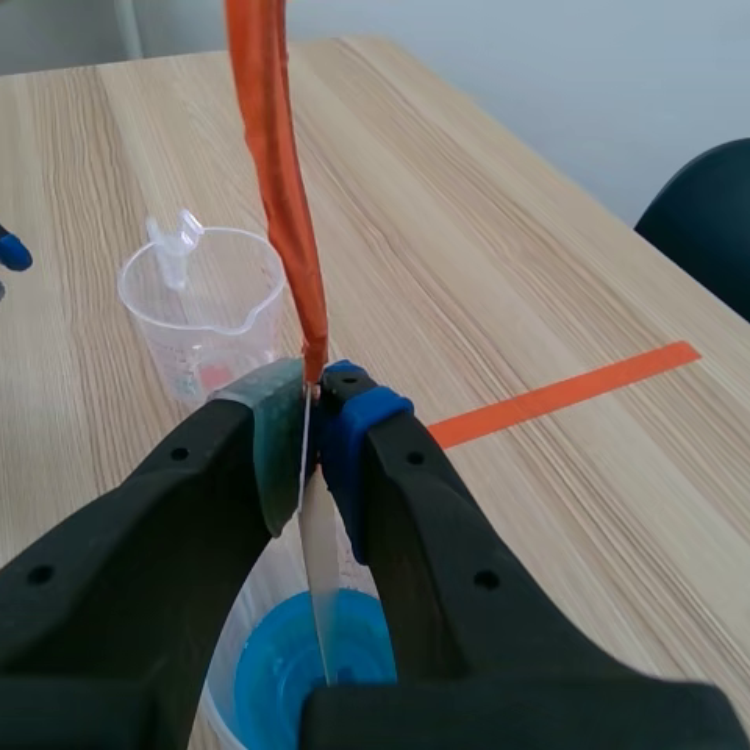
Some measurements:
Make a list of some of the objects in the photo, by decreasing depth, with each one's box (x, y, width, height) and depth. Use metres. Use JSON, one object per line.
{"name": "clear plastic measuring cup", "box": [119, 209, 165, 196], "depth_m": 0.402}
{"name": "cup with blue liquid", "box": [202, 523, 193, 227], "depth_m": 0.275}

